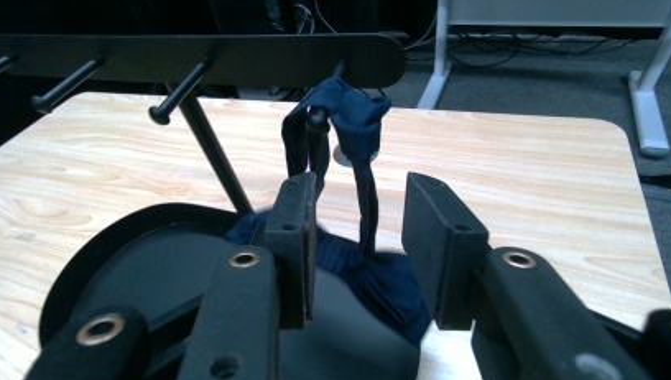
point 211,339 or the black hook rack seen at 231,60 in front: point 211,339
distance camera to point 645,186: 1011 mm
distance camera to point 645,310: 228 mm
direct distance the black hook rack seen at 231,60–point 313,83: 39 mm
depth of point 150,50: 169 mm
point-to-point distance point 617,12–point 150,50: 1562 mm
